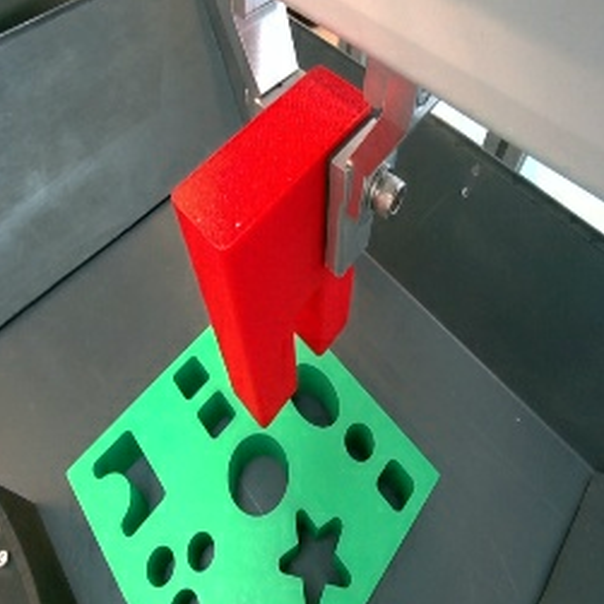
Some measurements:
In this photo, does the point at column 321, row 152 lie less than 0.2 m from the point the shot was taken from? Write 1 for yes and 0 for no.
1

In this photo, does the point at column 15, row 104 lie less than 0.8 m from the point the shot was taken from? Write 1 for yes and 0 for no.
1

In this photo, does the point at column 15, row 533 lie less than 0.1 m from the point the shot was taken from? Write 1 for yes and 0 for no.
0

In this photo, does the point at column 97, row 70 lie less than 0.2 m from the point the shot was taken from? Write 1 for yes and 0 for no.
0

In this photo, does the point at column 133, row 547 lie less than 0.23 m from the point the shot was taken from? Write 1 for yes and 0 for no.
0

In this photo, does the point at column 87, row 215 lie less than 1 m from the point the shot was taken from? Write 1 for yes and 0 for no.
1

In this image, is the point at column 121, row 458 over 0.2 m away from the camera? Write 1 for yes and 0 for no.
1

